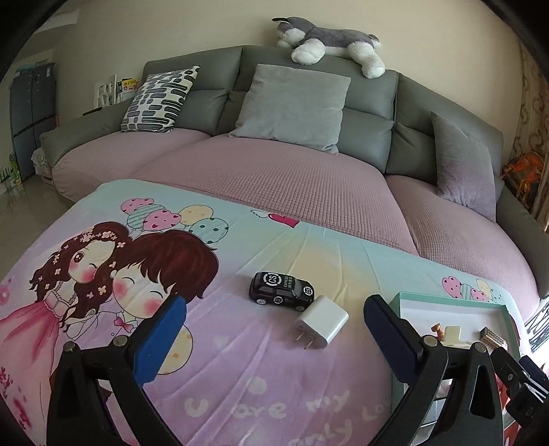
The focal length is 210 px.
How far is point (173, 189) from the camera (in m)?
0.39
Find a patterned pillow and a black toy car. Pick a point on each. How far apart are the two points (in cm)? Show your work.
Patterned pillow: at (157, 104), depth ≈ 73.2 cm
Black toy car: at (275, 288), depth ≈ 21.5 cm
Offset in the image plane ≈ 86.5 cm
Depth offset = 73.2 − 21.5 = 51.7 cm
Distance = √(offset in the image plane² + depth offset²) = √(86.5² + 51.7²) = 100.8 cm
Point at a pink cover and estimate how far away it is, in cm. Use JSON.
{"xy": [448, 233], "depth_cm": 40.9}
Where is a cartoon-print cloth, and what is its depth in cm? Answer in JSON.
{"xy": [248, 386], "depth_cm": 15.6}
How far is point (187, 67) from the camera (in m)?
0.79
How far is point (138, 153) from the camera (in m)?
0.59
